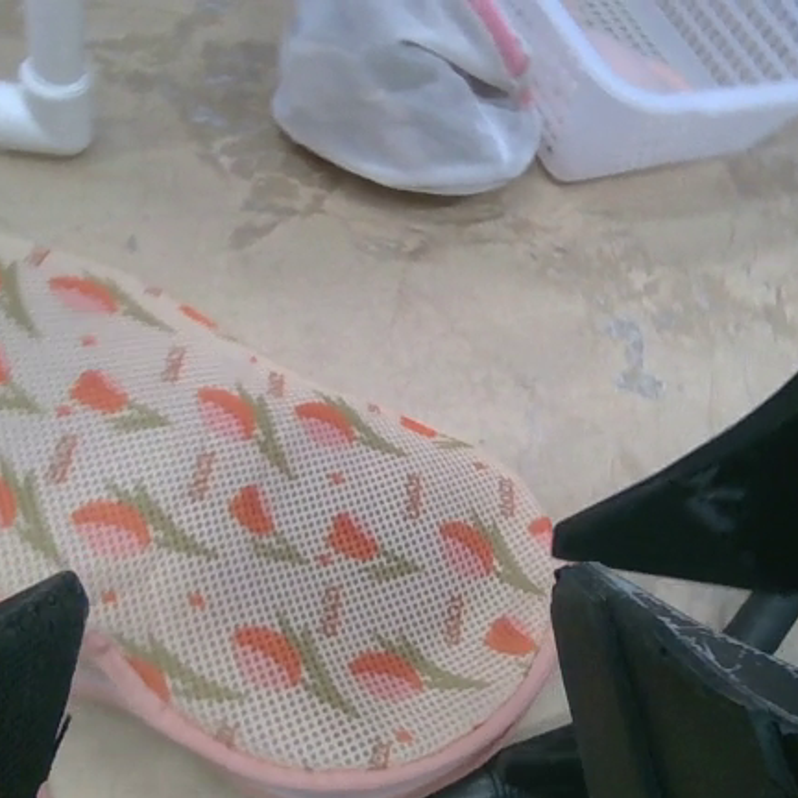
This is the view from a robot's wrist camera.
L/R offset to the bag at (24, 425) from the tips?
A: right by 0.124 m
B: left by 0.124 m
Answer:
B
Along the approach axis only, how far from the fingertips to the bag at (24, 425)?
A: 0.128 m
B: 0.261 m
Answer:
A
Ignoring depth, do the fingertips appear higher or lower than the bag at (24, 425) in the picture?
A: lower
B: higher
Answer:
A
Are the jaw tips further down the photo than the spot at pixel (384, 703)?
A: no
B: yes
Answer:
A
